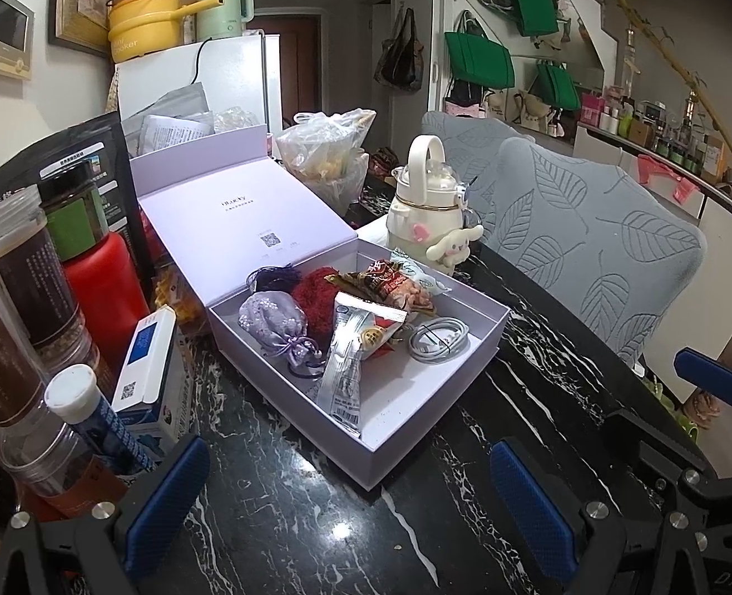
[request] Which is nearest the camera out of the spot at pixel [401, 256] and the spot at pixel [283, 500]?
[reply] The spot at pixel [283, 500].
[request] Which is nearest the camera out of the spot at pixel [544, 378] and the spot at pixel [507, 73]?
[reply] The spot at pixel [544, 378].
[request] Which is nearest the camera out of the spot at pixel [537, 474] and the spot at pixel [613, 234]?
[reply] The spot at pixel [537, 474].
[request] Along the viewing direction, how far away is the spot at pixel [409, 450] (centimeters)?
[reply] Approximately 25.6 cm.
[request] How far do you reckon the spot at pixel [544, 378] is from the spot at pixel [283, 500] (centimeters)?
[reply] Approximately 29.1 cm.
